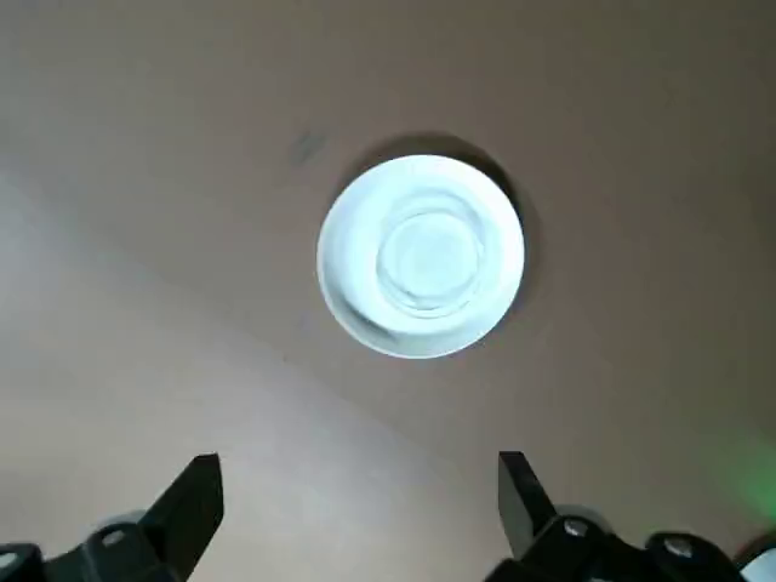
How far is the white plate at x=421, y=249 beyond where the jaws currently end, along the gripper axis?
A) 57 cm
B) 14 cm
C) 7 cm
D) 28 cm
=> D
Sideways and up-down adjustment to point the claw at the white plate at x=421, y=249?
A) right by 4 cm, then up by 6 cm
B) left by 4 cm, then down by 6 cm
C) left by 4 cm, then up by 6 cm
D) right by 4 cm, then down by 6 cm
=> A
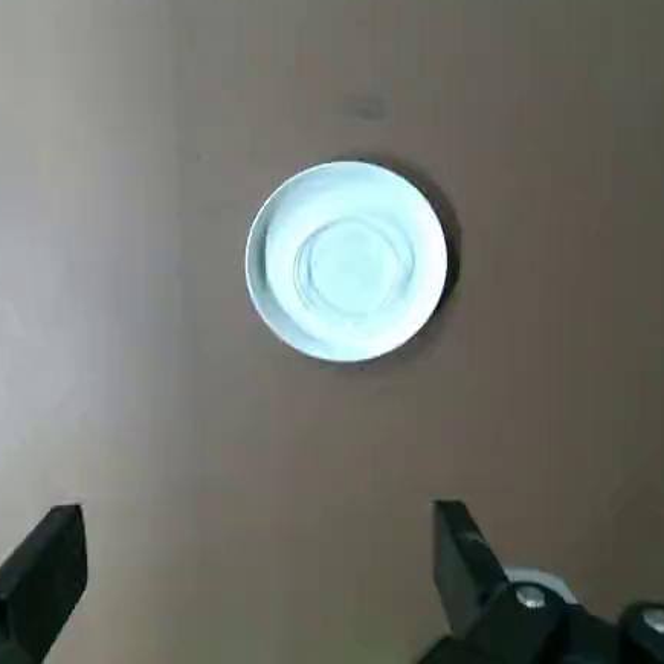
How far is the white plate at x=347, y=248 beyond where the jaws currently end, along the gripper axis?
A) 58 cm
B) 40 cm
=> B
Sideways and up-down adjustment to point the claw at the white plate?
A) right by 5 cm, then down by 6 cm
B) left by 5 cm, then up by 6 cm
C) left by 5 cm, then down by 6 cm
D) right by 5 cm, then up by 6 cm
=> D
